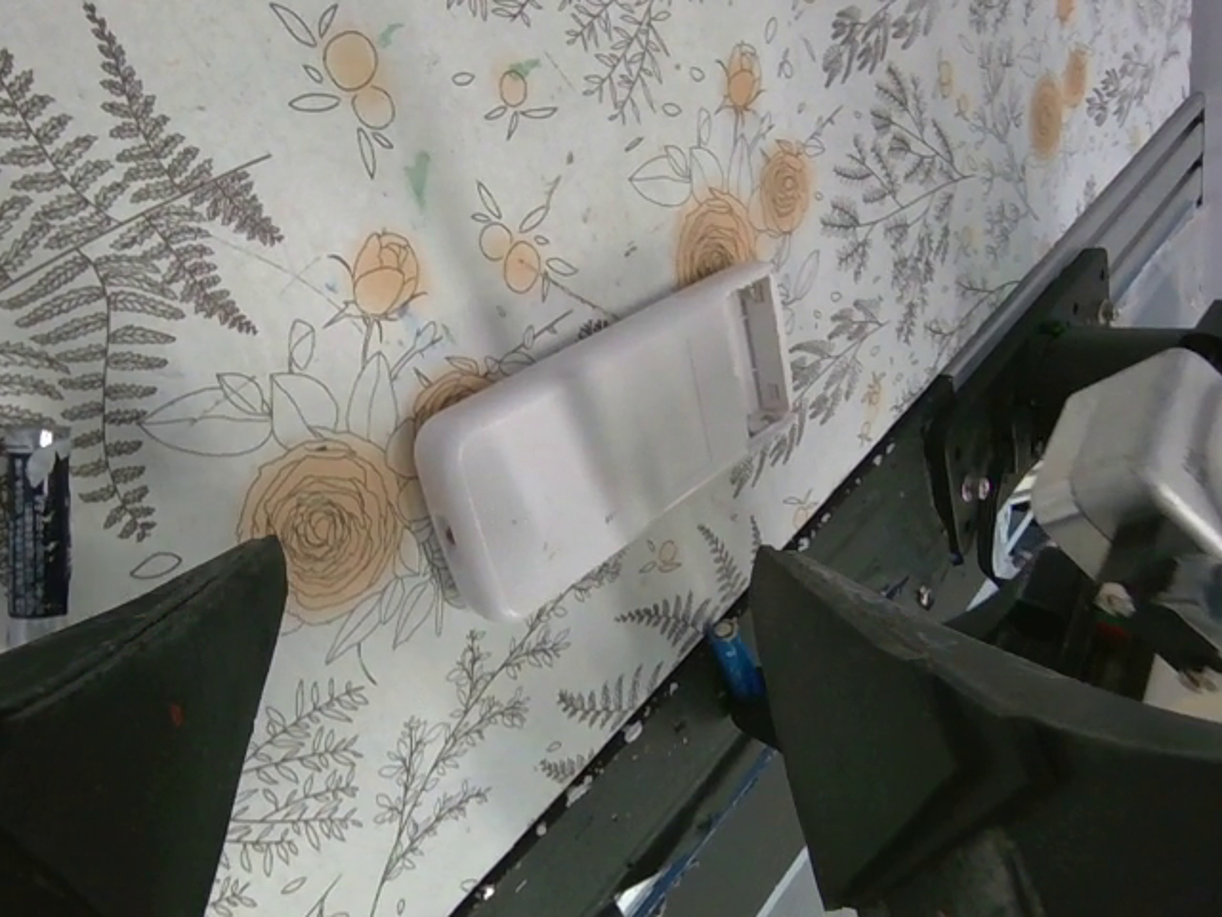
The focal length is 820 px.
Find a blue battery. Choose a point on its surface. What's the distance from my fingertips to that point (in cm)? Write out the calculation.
Where the fingertips would meet: pixel (518, 570), depth: about 14.9 cm
Blue battery: pixel (743, 692), depth: about 28.0 cm
Ahead = object depth - fingertip depth = 28.0 - 14.9 = 13.1 cm
Right of the fingertips: about 7.5 cm
Down from the fingertips: about 5.8 cm
Straight-line distance = sqrt(ahead^2 + right^2 + down^2) = sqrt(13.1^2 + 7.5^2 + 5.8^2) = 16.2 cm
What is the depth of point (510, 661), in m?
0.22
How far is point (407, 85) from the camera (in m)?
0.18
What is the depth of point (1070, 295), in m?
0.42
